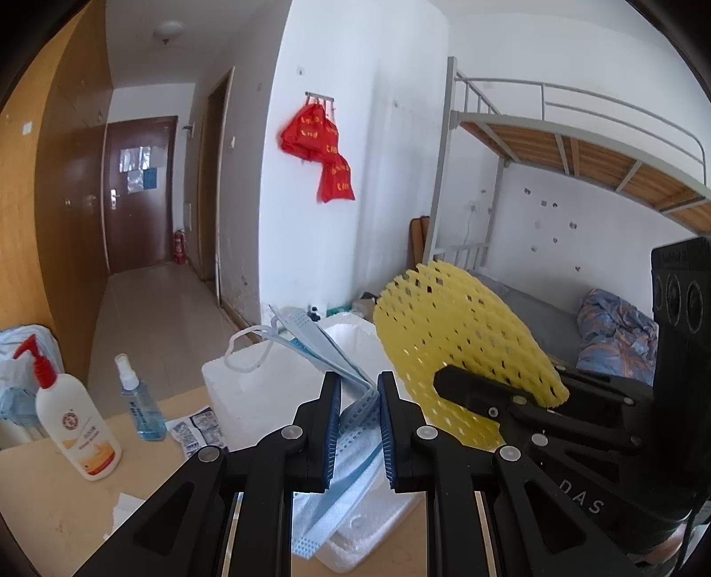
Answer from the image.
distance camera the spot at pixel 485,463 Estimated at 0.06 meters.
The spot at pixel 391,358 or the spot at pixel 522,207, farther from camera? The spot at pixel 522,207, it's more distant.
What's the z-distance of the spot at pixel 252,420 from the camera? Looks like 0.15 meters.
